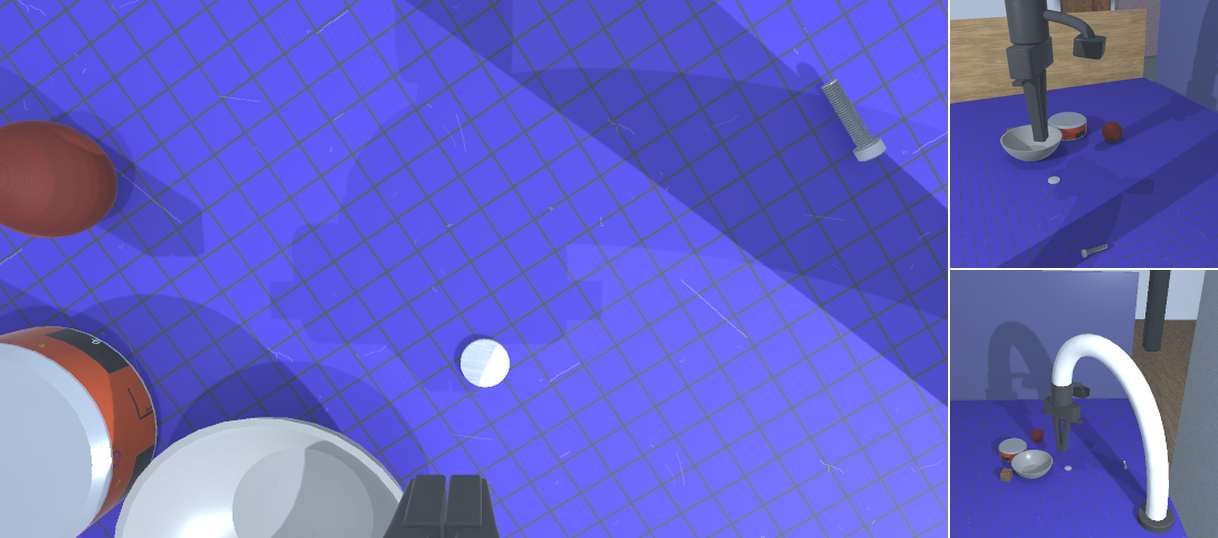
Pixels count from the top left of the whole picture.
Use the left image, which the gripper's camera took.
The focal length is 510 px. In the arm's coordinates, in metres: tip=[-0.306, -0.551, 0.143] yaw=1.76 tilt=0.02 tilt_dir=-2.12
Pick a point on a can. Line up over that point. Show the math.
Can: at (67, 432)
Spot straight below the gripper: (461, 407)
Offset right in the picture ≈ -0.142 m
Offset up in the picture ≈ 0.004 m
Picture right, in the arm's axes = (cos(yaw), sin(yaw)) = (cos(1.76), sin(1.76)) = (-0.188, 0.982)
Picture up, in the arm's axes = (-sin(yaw), cos(yaw)) = (-0.982, -0.188)
Move = offset right · picture right + offset up · picture up = -0.142 · (-0.188, 0.982) + 0.004 · (-0.982, -0.188) = (0.023, -0.140) m
New position = tip + move = (-0.306, -0.551) + (0.023, -0.140) = (-0.283, -0.691) m
Distance to move = √(0.023² + (-0.140)²) = 0.142 m
Lined up before the move (within 0.02 m)? 0.142 ≥ 0.02, so no
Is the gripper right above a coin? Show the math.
Coin: at (484, 362)
Spot straight below the gripper: (461, 407)
Offset right in the picture ≈ 0.010 m
Offset up in the picture ≈ 0.020 m
Picture right, in the arm's axes = (cos(yaw), sin(yaw)) = (cos(1.76), sin(1.76)) = (-0.188, 0.982)
Picture up, in the arm's axes = (-sin(yaw), cos(yaw)) = (-0.982, -0.188)
Move = offset right · picture right + offset up · picture up = 0.010 · (-0.188, 0.982) + 0.020 · (-0.982, -0.188) = (-0.022, 0.006) m
New position = tip + move = (-0.306, -0.551) + (-0.022, 0.006) = (-0.328, -0.545) m
Distance to move = √((-0.022)² + 0.006²) = 0.023 m
Lined up (within 0.02 m)? 0.023 ≥ 0.02, so no
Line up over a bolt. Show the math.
Bolt: at (853, 122)
Spot straight below the gripper: (461, 407)
Offset right in the picture ≈ 0.150 m
Offset up in the picture ≈ 0.116 m
Picture right, in the arm's axes = (cos(yaw), sin(yaw)) = (cos(1.76), sin(1.76)) = (-0.188, 0.982)
Picture up, in the arm's axes = (-sin(yaw), cos(yaw)) = (-0.982, -0.188)
Move = offset right · picture right + offset up · picture up = 0.150 · (-0.188, 0.982) + 0.116 · (-0.982, -0.188) = (-0.142, 0.125) m
New position = tip + move = (-0.306, -0.551) + (-0.142, 0.125) = (-0.448, -0.426) m
Distance to move = √((-0.142)² + 0.125²) = 0.189 m
Lined up before the move (within 0.02 m)? 0.189 ≥ 0.02, so no
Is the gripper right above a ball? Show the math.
Ball: at (53, 179)
Spot straight below the gripper: (461, 407)
Offset right in the picture ≈ -0.137 m
Offset up in the picture ≈ 0.094 m
Picture right, in the arm's axes = (cos(yaw), sin(yaw)) = (cos(1.76), sin(1.76)) = (-0.188, 0.982)
Picture up, in the arm's axes = (-sin(yaw), cos(yaw)) = (-0.982, -0.188)
Move = offset right · picture right + offset up · picture up = -0.137 · (-0.188, 0.982) + 0.094 · (-0.982, -0.188) = (-0.067, -0.152) m
New position = tip + move = (-0.306, -0.551) + (-0.067, -0.152) = (-0.373, -0.703) m
Distance to move = √((-0.067)² + (-0.152)²) = 0.166 m
Lined up (within 0.02 m)? 0.166 ≥ 0.02, so no
